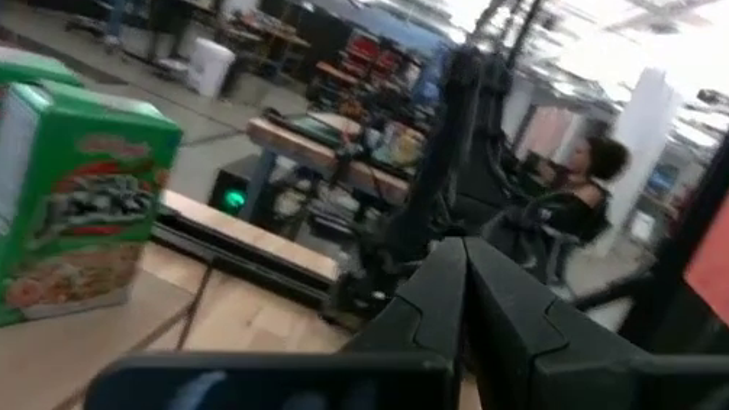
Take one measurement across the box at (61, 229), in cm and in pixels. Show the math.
Real size ≈ 12.8 cm
Endpoints: (38, 318), (98, 94)
Apparent size = √((98 − 38)² + (318 − 94)²) = 232 px
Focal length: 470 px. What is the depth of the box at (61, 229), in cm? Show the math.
Distance = focal length × real size / apparent size = 470 × 12.8 / 232 = 25.9 cm
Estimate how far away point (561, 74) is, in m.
4.841
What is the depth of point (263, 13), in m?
4.963
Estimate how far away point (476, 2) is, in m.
4.834
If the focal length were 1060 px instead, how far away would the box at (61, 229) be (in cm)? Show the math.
Distance = focal length × real size / apparent size = 1060 × 12.8 / 232 = 58.5 cm
